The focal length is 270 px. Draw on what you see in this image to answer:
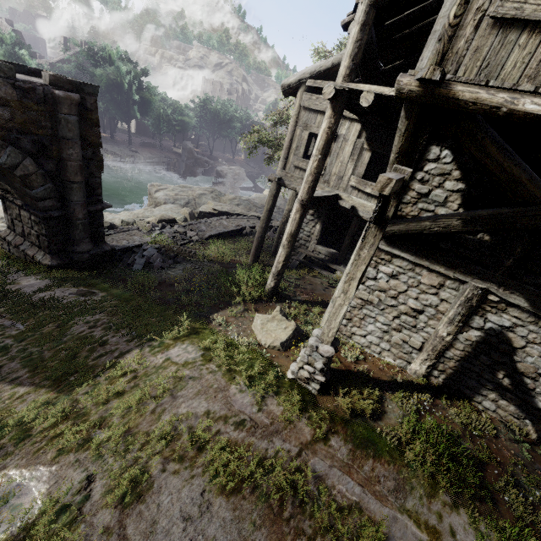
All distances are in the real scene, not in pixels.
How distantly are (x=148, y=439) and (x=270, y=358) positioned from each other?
315 cm

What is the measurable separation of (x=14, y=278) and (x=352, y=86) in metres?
10.8

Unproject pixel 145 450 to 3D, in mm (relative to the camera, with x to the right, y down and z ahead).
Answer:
(-1925, 2786, 4176)

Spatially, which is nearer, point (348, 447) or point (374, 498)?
point (374, 498)

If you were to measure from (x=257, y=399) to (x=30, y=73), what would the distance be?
38.8 feet

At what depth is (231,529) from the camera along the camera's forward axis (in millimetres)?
3502

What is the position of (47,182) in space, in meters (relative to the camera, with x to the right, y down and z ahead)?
(-6.66, -2.64, 8.09)

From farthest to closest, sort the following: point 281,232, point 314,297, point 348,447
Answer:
point 281,232
point 314,297
point 348,447

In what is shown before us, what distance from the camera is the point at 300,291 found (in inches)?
419

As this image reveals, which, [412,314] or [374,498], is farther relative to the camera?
[412,314]

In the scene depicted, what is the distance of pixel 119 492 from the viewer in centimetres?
362

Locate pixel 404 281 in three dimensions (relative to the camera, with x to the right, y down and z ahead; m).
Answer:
(3.30, 0.28, 6.67)

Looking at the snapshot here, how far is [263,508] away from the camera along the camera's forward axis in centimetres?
377

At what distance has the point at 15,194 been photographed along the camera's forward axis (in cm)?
858

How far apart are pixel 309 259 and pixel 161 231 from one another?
789 cm

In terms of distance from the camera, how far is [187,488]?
382cm

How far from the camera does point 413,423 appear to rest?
18.5 ft

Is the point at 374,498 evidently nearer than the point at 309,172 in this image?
Yes

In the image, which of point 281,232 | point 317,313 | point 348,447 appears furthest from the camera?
point 281,232

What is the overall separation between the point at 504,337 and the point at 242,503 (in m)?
6.05

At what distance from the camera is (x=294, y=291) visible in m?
10.6

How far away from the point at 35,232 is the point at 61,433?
7629 mm

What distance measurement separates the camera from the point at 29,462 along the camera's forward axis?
3.77 metres
